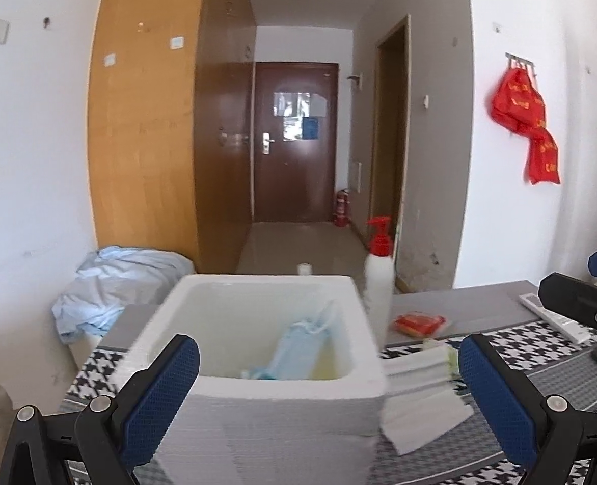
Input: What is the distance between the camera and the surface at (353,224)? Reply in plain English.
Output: About 11.9 feet from the camera.
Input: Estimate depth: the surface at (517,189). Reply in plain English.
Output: The depth is 4.3 feet.
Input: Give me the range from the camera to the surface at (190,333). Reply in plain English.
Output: I'd estimate 0.9 feet.
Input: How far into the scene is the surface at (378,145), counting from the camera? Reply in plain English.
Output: The camera is 8.9 feet from the surface at (378,145).
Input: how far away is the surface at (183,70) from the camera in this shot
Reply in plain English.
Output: Estimated at 3.9 feet.
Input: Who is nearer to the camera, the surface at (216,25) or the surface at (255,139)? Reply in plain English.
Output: The surface at (216,25) is closer to the camera.
